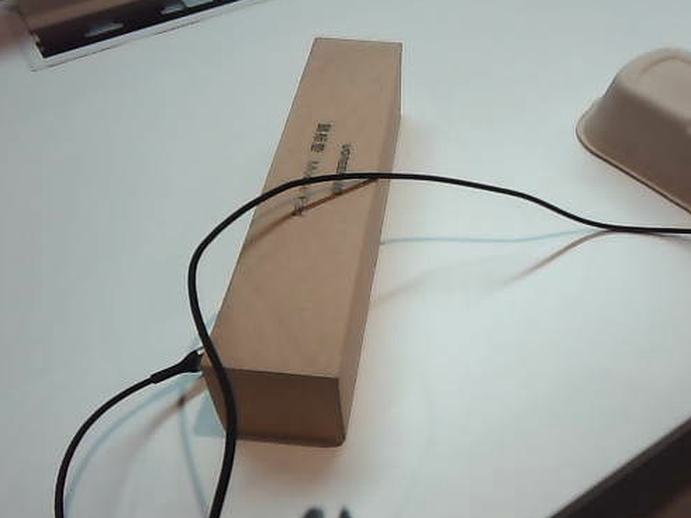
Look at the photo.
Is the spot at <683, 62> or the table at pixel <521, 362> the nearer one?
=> The table at pixel <521, 362>.
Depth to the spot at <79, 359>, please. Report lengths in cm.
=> 39.0 centimeters.
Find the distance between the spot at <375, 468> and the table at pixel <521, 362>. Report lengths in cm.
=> 10.6 centimeters.
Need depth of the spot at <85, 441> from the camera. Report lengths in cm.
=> 35.3 centimeters.
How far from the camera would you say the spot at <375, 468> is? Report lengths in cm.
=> 32.9 centimeters.
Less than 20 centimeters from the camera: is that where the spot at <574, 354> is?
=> No.
